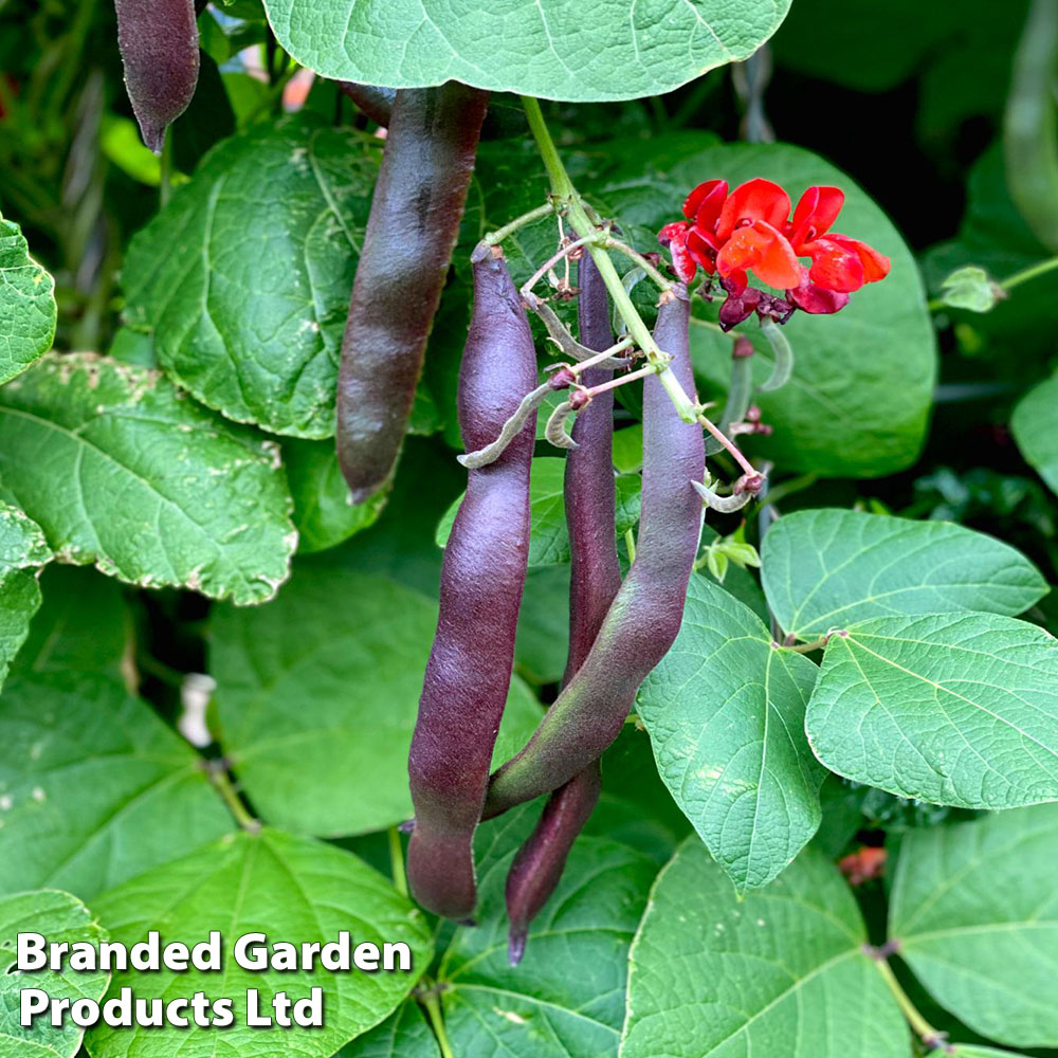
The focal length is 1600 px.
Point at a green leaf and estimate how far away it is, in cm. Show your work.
Position in the image: (839, 350)
Edge pixels: (756, 147), (880, 474)
Span in pixels = sqrt((880 - 756)^2 + (474 - 147)^2) = 350 px
Actual span: about 11.9 cm
Distance from the camera = focal length * actual span / span in pixels = 1600 * 11.9 / 350 = 54.4 cm
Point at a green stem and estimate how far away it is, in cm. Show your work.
Position in the image: (604, 260)
Edge pixels: (522, 98), (687, 419)
Span in pixels = sqrt((687 - 522)^2 + (419 - 98)^2) = 361 px
Actual span: about 9.1 cm
Distance from the camera = focal length * actual span / span in pixels = 1600 * 9.1 / 361 = 40.3 cm
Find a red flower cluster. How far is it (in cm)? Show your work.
Position in the image: (770, 248)
Edge pixels: (667, 224), (887, 273)
Span in pixels = sqrt((887 - 667)^2 + (273 - 224)^2) = 225 px
Actual span: about 5.8 cm
Distance from the camera = focal length * actual span / span in pixels = 1600 * 5.8 / 225 = 41.2 cm
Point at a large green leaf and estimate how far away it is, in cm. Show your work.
Position in the image: (330, 699)
Edge pixels: (314, 566), (349, 833)
Span in pixels = sqrt((349 - 314)^2 + (833 - 566)^2) = 269 px
Actual span: about 9.6 cm
Distance from the camera = focal length * actual span / span in pixels = 1600 * 9.6 / 269 = 57.1 cm
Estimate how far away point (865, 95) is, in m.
0.760
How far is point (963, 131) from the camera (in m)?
0.758
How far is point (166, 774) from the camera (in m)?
0.565
